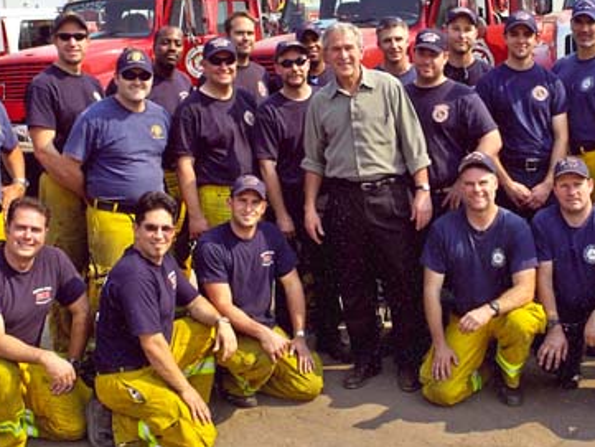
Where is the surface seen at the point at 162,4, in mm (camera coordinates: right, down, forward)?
(-1541, -2516, 10183)

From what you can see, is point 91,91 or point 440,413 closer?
point 440,413

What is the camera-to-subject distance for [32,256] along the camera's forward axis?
3.97 m

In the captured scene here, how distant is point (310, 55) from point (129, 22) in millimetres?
5568

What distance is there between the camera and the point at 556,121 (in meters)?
4.69

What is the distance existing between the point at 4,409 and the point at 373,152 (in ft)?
6.83

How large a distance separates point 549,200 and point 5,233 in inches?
111

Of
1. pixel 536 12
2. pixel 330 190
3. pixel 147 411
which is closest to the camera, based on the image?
pixel 147 411

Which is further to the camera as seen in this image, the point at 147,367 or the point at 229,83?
the point at 229,83

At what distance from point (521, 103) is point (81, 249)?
2.63 m

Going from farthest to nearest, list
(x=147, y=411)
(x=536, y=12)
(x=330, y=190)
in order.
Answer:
1. (x=536, y=12)
2. (x=330, y=190)
3. (x=147, y=411)

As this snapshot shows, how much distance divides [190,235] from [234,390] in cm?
98

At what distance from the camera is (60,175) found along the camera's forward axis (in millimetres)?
4756

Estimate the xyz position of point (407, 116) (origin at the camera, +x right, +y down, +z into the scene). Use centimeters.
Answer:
(57, -55, 444)

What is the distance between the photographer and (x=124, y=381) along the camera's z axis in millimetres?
3952

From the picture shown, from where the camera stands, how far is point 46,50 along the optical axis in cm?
1015

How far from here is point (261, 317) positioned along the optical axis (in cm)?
451

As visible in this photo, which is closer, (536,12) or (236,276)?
(236,276)

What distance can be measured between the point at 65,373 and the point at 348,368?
1.66 meters

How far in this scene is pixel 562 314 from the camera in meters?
4.34

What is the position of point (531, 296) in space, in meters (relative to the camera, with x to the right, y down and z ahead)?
(1.16, 0.36, 4.23)

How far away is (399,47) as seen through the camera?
5.03m

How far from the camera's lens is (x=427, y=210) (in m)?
4.47
